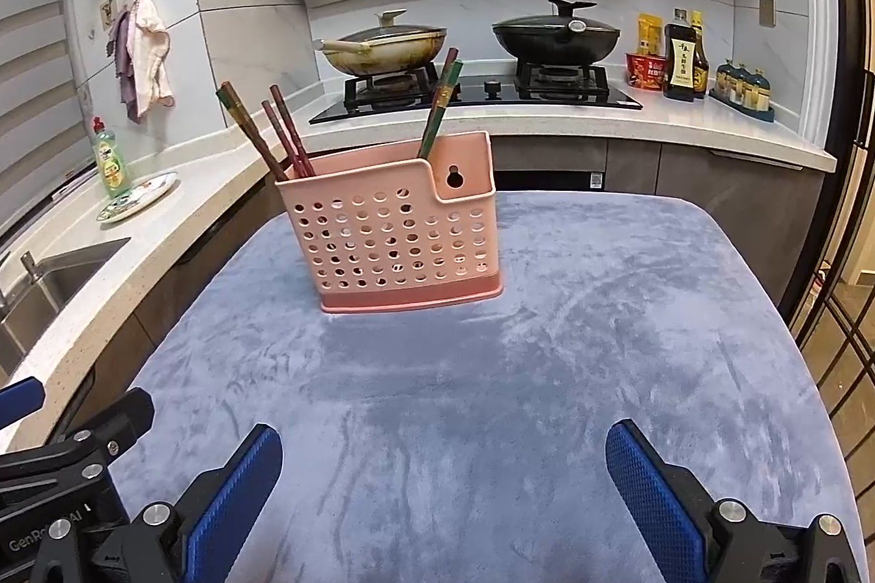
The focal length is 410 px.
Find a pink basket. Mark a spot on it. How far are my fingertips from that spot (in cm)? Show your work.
Where the fingertips would meet: at (448, 427), depth ≈ 12.9 cm
Pink basket: at (389, 235), depth ≈ 34.0 cm
Forward = object depth - fingertip depth = 34.0 - 12.9 = 21.1 cm
Right of the fingertips ≈ -4.8 cm
Down from the fingertips ≈ -10.5 cm
Straight-line distance = √(forward² + right² + down²) = √(21.1² + (-4.8)² + (-10.5)²) = 24.1 cm
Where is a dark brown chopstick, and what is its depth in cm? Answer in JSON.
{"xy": [285, 114], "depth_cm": 33.5}
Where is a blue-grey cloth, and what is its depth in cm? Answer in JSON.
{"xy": [444, 555], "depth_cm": 21.1}
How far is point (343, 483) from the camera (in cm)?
25.5
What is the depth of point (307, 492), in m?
0.251
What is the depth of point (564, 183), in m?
0.782
